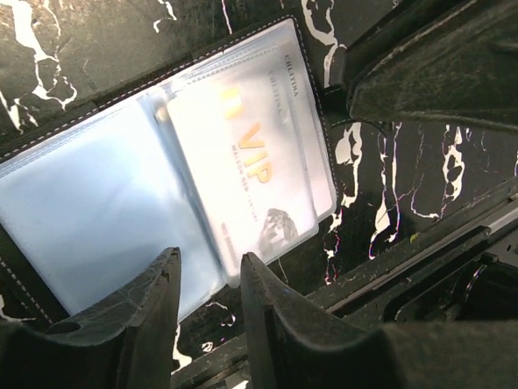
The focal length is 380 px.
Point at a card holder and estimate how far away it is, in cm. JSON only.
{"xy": [106, 189], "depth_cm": 14.1}
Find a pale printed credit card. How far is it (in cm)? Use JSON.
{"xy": [230, 113], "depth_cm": 15.6}
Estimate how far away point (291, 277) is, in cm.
21.4
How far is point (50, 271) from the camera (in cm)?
13.8
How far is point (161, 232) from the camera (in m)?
0.16
